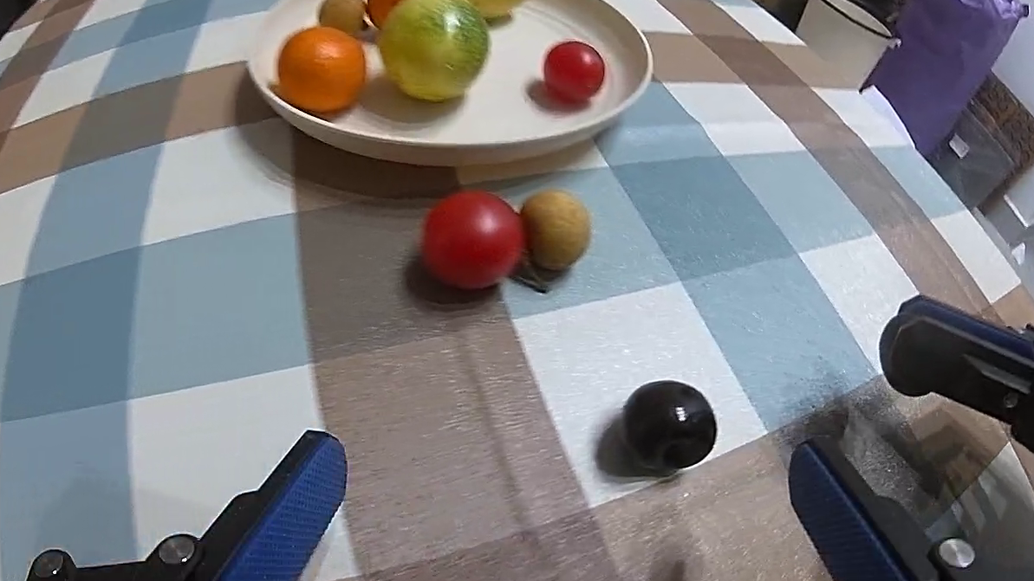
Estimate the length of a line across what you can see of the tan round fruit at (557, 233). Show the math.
Actual size ≈ 2.7 cm
Edge pixels: (553, 190), (562, 272)
Size in pixels = √((562 − 553)² + (272 − 190)²) = 82 px
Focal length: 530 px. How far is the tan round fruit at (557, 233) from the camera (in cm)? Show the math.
Distance from the camera = focal length × actual size ÷ size in pixels = 530 × 2.7 ÷ 82 = 17.5 cm
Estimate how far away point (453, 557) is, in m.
0.123
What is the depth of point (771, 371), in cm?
18.0
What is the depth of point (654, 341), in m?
0.178
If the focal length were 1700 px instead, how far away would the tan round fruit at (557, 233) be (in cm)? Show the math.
Distance from the camera = focal length × actual size ÷ size in pixels = 1700 × 2.7 ÷ 82 = 56.0 cm
